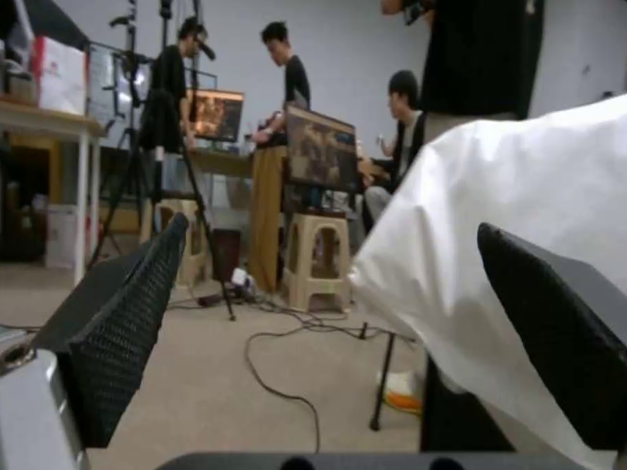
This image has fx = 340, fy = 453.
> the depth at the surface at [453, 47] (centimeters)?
93.5
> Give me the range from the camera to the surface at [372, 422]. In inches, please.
37.2
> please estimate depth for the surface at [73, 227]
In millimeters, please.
2106
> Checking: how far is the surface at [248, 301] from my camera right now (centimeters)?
190.8
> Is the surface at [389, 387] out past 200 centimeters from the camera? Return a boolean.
false
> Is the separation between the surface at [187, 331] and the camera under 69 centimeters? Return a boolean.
false
